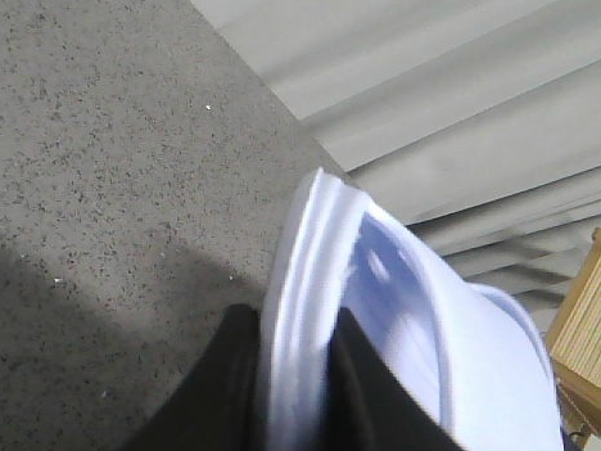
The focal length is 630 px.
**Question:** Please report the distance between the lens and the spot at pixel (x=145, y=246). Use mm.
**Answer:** 405 millimetres.

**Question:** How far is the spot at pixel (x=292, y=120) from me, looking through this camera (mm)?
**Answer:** 704 millimetres.

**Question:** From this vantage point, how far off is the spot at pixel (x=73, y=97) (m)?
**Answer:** 0.383 metres.

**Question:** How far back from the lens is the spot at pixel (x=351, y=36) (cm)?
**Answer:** 62.7 centimetres.

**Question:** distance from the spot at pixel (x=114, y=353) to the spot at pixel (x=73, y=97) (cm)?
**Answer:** 15.6 centimetres.

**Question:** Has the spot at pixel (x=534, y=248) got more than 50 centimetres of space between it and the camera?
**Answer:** Yep.

